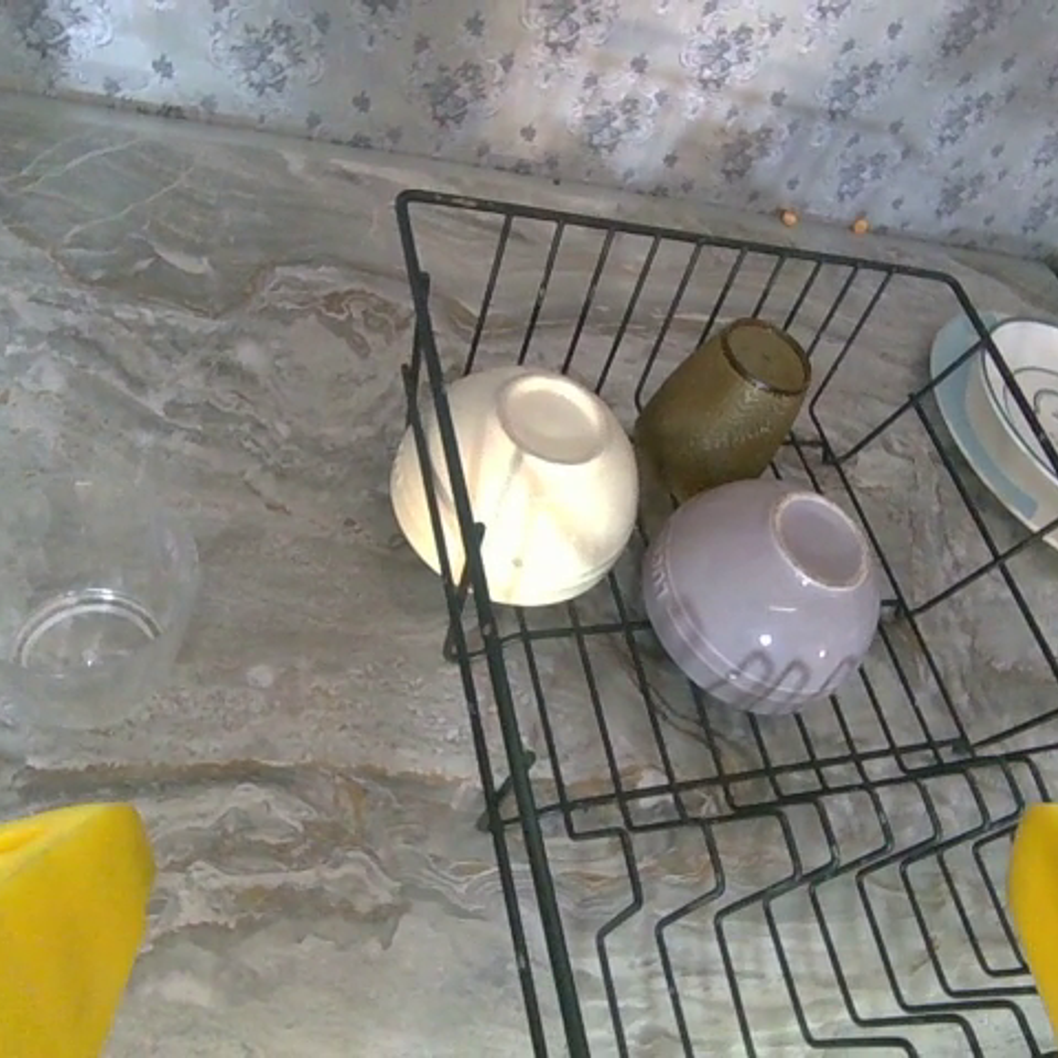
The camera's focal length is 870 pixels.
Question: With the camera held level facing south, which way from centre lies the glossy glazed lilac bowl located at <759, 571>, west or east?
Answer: west

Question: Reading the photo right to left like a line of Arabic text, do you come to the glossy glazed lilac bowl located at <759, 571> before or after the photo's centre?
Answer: before

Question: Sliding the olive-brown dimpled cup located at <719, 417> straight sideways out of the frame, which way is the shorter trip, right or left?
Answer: right

